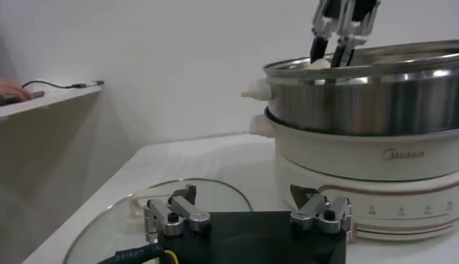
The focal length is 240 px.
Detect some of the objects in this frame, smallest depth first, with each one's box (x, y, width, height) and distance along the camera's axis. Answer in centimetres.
- stainless steel steamer pot: [264, 40, 195, 96]; 22.6 cm
- white electric cooker: [250, 115, 209, 125]; 25.9 cm

